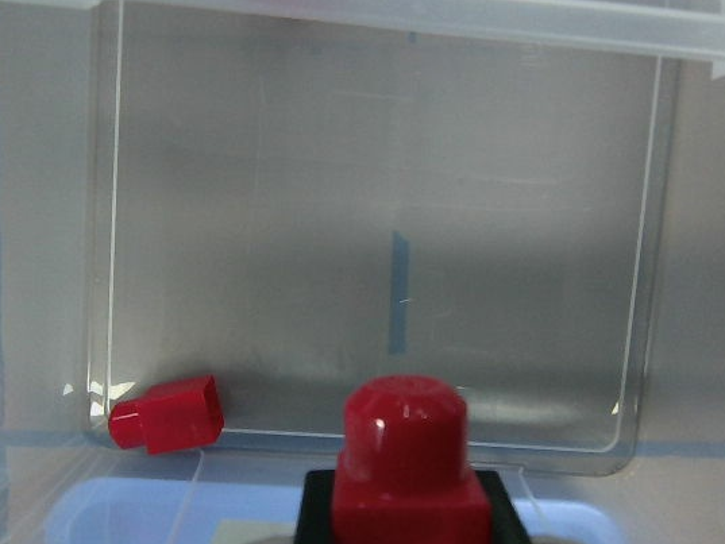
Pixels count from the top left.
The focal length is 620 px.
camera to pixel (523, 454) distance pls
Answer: 378 mm
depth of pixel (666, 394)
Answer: 379 mm
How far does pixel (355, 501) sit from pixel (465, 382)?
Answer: 257 mm
